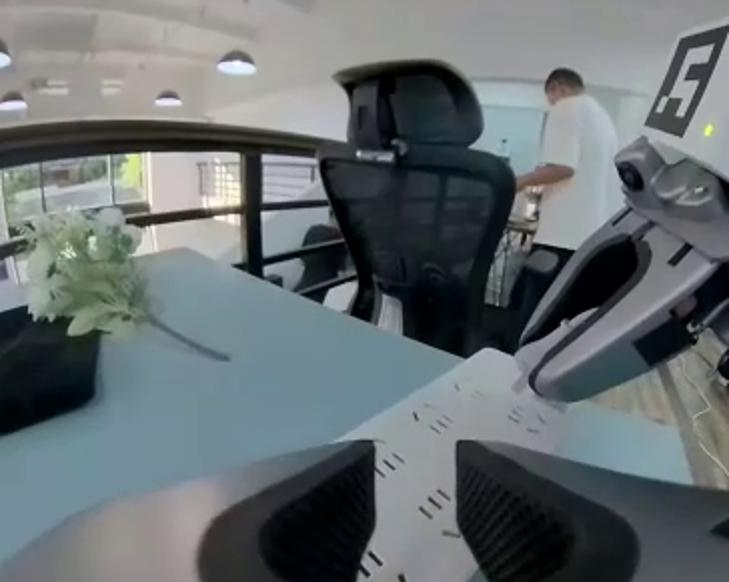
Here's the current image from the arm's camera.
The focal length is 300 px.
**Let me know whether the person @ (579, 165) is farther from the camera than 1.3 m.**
No.

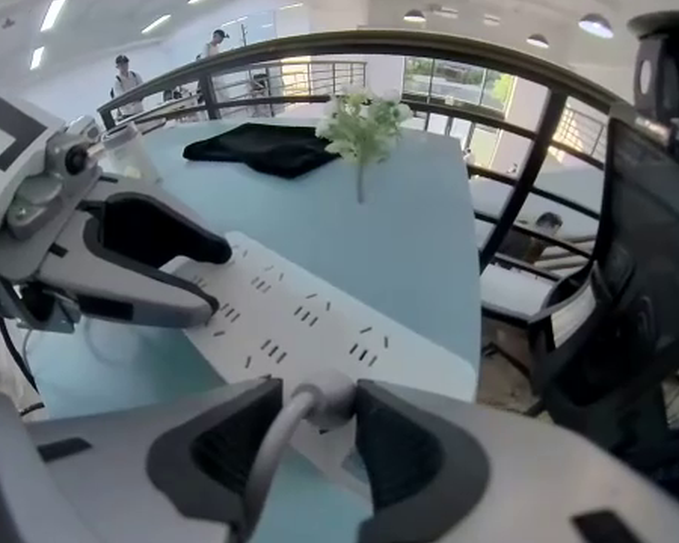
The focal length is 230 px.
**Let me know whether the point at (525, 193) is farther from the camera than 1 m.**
No.

